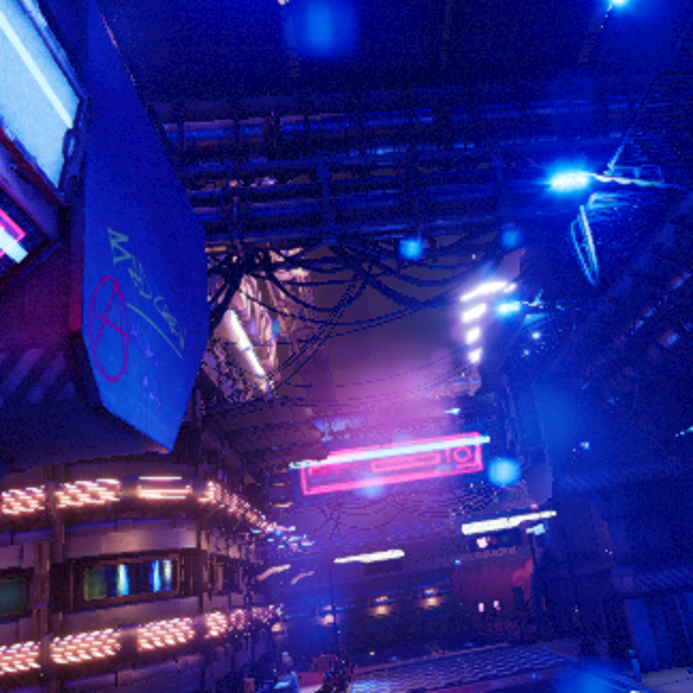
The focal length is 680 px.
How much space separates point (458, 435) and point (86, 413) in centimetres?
4038

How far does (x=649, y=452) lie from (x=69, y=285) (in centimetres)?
2529

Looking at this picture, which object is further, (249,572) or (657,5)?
(249,572)

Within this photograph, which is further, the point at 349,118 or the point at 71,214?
the point at 349,118

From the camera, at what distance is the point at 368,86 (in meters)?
20.4

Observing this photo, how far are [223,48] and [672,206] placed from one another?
41.5 feet

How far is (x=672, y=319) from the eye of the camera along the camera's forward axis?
2055 centimetres

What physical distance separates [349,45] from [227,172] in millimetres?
4927

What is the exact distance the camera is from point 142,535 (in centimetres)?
2456

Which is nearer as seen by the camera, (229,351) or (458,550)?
(229,351)

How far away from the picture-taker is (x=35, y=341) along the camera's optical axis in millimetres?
9091

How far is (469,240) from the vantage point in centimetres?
1981

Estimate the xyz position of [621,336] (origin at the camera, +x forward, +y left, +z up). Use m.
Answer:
(22.46, -9.56, 0.35)

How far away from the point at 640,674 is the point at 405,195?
1910cm

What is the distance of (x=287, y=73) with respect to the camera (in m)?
20.2

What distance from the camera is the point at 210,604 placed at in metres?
26.2

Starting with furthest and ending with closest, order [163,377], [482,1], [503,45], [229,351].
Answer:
[229,351]
[503,45]
[482,1]
[163,377]

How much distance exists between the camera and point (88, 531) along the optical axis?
24244 mm

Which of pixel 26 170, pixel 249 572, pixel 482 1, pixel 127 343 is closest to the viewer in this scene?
pixel 26 170

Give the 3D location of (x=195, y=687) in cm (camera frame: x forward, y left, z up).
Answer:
(2443, 490, -1159)

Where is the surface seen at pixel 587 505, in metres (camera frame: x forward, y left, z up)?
(46.44, -17.19, -11.26)

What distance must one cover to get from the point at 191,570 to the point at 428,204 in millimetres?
16281

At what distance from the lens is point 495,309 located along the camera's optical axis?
5301 cm
